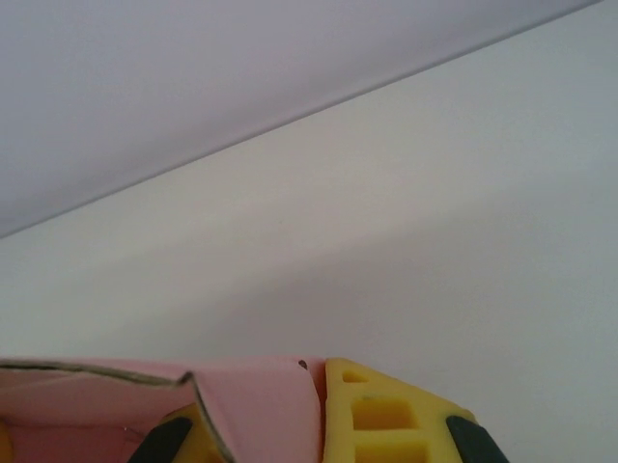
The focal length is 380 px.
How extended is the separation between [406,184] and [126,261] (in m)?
0.276

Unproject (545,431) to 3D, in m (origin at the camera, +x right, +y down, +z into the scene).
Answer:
(0.103, 0.088, 0.164)

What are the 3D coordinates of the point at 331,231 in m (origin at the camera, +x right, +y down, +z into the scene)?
(0.016, 0.001, 0.297)

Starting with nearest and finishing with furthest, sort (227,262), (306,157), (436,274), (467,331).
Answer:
(467,331)
(436,274)
(227,262)
(306,157)

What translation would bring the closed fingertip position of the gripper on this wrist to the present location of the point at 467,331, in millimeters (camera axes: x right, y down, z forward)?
(85, 20, 112)

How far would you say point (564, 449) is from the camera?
15.8 centimetres

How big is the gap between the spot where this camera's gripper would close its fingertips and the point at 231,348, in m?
0.177

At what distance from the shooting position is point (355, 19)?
399 millimetres

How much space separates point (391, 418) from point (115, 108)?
484 millimetres

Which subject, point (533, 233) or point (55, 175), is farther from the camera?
point (55, 175)

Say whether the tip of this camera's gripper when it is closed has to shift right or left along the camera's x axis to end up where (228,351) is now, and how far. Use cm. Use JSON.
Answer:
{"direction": "left", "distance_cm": 5.7}

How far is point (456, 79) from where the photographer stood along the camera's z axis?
38.0 cm

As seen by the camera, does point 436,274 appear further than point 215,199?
No

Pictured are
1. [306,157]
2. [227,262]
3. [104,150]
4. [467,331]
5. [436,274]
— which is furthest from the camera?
[104,150]

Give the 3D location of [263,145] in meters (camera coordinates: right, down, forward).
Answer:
(-0.055, -0.098, 0.431)

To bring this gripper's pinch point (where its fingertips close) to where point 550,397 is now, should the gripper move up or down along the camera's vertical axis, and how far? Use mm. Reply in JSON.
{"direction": "down", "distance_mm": 41}

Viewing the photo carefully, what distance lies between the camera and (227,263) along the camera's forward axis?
1.035 ft

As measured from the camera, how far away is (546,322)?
0.638 ft

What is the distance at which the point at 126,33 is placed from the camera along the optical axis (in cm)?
39.1

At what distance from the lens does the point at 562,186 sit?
0.247 meters

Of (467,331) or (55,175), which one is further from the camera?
(55,175)

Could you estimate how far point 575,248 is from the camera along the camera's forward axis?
0.708ft

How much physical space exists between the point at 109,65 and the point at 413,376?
0.435 meters

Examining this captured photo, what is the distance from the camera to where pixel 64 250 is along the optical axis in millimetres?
435

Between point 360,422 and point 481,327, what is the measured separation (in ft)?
0.516

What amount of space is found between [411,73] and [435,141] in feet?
0.468

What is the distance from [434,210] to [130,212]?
341 mm
